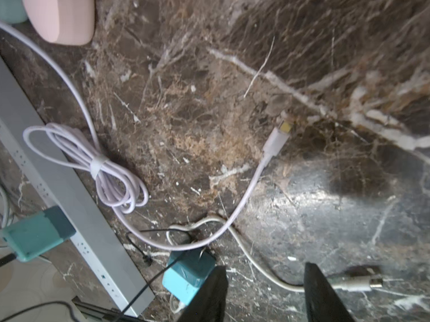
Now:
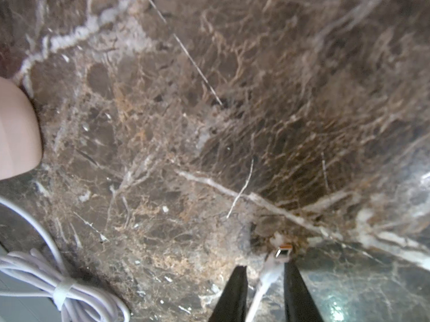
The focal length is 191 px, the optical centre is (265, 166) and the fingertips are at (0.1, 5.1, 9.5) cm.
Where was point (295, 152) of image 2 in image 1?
[311, 29]
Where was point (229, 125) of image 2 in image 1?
[259, 1]
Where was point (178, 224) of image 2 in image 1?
[202, 104]
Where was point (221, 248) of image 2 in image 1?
[235, 128]
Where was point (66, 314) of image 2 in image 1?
[99, 183]
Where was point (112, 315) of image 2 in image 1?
[135, 189]
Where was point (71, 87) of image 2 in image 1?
out of view
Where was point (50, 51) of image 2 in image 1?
out of view
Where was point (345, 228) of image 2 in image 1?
[340, 106]
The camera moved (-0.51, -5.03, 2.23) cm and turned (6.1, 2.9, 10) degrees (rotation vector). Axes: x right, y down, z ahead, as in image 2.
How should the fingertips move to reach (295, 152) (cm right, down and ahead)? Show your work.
In image 1: (311, 29)
Lens distortion: small, but non-square pixels can throw off triangulation
Estimated depth: about 8.0 cm
Right of the camera = (x - centre x) * depth / focal length = (295 - 265) * 8.0 / 191 = 1.3 cm
Down from the camera = (y - centre y) * depth / focal length = (152 - 166) * 8.0 / 191 = -0.6 cm
Offset = (right, down, depth) - fingertips = (1.3, -0.6, 8.0) - (0.1, 5.1, 9.5) = (1.2, -5.7, -1.5) cm
Is that point where the fingertips would close? no
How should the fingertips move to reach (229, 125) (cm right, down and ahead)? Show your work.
In image 1: (259, 1)
Lens distortion: small, but non-square pixels can throw off triangulation
Estimated depth: about 8.4 cm
Right of the camera = (x - centre x) * depth / focal length = (229 - 265) * 8.4 / 191 = -1.6 cm
Down from the camera = (y - centre y) * depth / focal length = (125 - 166) * 8.4 / 191 = -1.8 cm
Offset = (right, down, depth) - fingertips = (-1.6, -1.8, 8.4) - (0.1, 5.1, 9.5) = (-1.7, -6.9, -1.1) cm
Is that point where the fingertips would close? no
